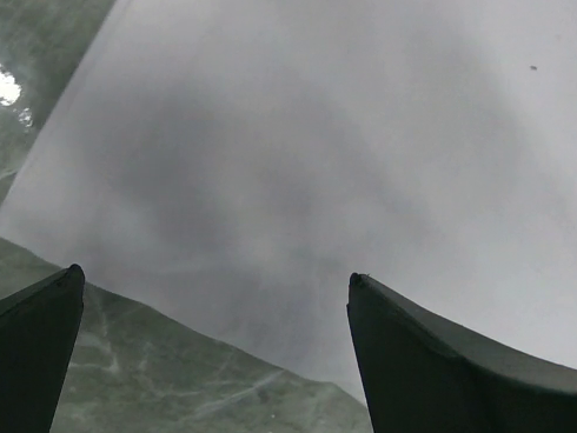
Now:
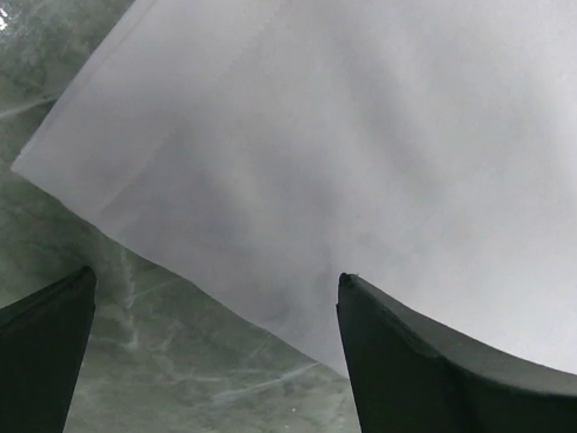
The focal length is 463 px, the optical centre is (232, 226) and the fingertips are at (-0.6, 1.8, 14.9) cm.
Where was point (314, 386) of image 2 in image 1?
[287, 392]
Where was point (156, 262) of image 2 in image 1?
[121, 293]
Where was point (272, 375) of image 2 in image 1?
[245, 385]
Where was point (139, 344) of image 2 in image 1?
[119, 366]
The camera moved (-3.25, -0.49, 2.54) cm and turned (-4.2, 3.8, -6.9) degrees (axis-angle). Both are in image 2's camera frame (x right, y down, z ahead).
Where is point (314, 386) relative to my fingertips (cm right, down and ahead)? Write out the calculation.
In image 1: (287, 392)
Lens distortion: small
With the camera's turn undone = (287, 392) rotated by (4.2, -3.8, 6.9) degrees = (237, 357)
Parallax in x = 237 - 314 = -77 px
Pixels from centre = 237 - 232 = 5 px
Depth = (focal length * move right - pixels from centre * move ahead) / parallax = (463 * (-3.25) - 5 * 2.54) / (-77) = (-1504.75 - 12.7) / (-77) = -1517.45 / (-77) = 19.7 cm
Right of the camera = (x - centre x) * depth / focal length = (314 - 232) * 19.7 / 463 = 3.5 cm
Down from the camera = (y - centre y) * depth / focal length = (386 - 226) * 19.7 / 463 = 6.8 cm
From the fingertips = (right, down, depth) - fingertips = (3.5, 6.8, 19.7) - (-0.6, 1.8, 14.9) = (4.1, 5.0, 4.8) cm
Between the fingers? no
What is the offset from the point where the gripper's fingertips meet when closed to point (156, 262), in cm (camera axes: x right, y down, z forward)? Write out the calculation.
In image 1: (121, 293)
Lens distortion: small
With the camera's turn undone = (121, 293) rotated by (4.2, -3.8, 6.9) degrees = (84, 244)
Parallax in x = 84 - 156 = -72 px
Pixels from centre = 84 - 232 = -148 px
Depth = (focal length * move right - pixels from centre * move ahead) / parallax = (463 * (-3.25) - (-148) * 2.54) / (-72) = (-1504.75 - (-375.92)) / (-72) = -1128.83 / (-72) = 15.7 cm
Right of the camera = (x - centre x) * depth / focal length = (156 - 232) * 15.7 / 463 = -2.6 cm
Down from the camera = (y - centre y) * depth / focal length = (262 - 226) * 15.7 / 463 = 1.2 cm
From the fingertips = (right, down, depth) - fingertips = (-2.6, 1.2, 15.7) - (-0.6, 1.8, 14.9) = (-2.0, -0.6, 0.8) cm
Between the fingers? maybe
